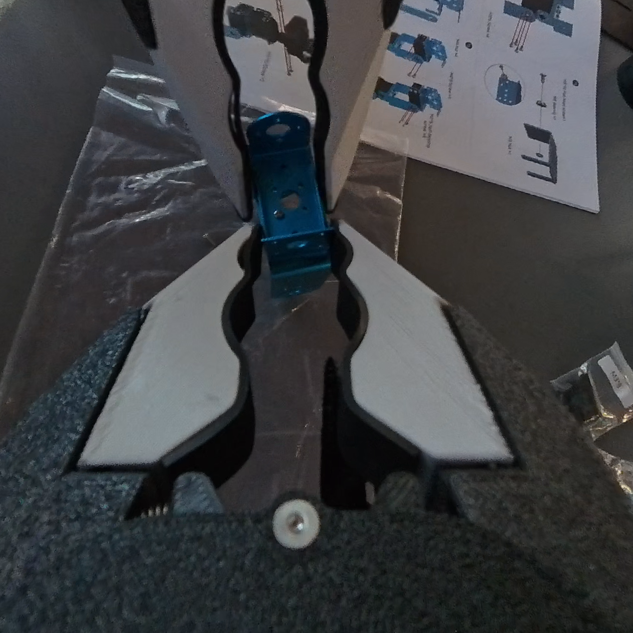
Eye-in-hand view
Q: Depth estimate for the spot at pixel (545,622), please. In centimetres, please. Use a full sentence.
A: The camera is separated from the spot at pixel (545,622) by 4.9cm.
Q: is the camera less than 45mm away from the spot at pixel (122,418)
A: no
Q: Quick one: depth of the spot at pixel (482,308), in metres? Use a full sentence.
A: The distance between the lens and the spot at pixel (482,308) is 0.244m.
